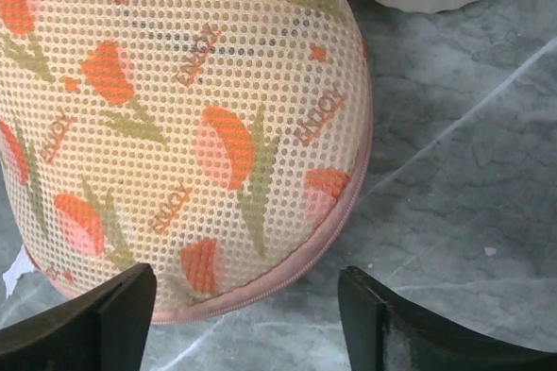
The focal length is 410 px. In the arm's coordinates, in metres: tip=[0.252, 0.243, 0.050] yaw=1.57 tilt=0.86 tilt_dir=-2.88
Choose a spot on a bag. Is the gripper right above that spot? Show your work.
Bag: at (177, 109)
Where the gripper would land: (246, 275)
Error right in the image ≈ -0.023 m
Error up in the image ≈ 0.060 m
Image right, in the arm's axes = (cos(yaw), sin(yaw)) = (cos(1.57), sin(1.57)) = (0.001, 1.000)
Image up, in the arm's axes = (-sin(yaw), cos(yaw)) = (-1.000, 0.001)
Move = error right · image right + error up · image up = -0.023 · (0.001, 1.000) + 0.060 · (-1.000, 0.001) = (-0.060, -0.023) m
Target = tip + move = (0.252, 0.243) + (-0.060, -0.023) = (0.192, 0.220) m
Distance to move = √((-0.060)² + (-0.023)²) = 0.064 m
Lined up (within 0.02 m)? 0.064 ≥ 0.02, so no
